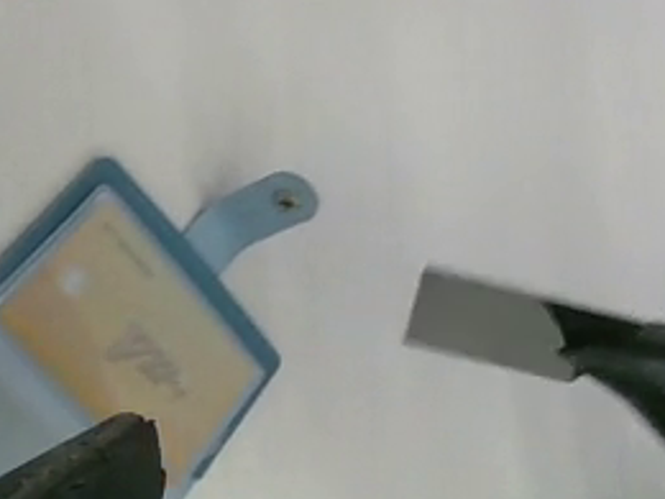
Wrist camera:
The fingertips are 20 cm off the table.
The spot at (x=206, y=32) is 0 cm above the table.
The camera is 30 cm above the table.
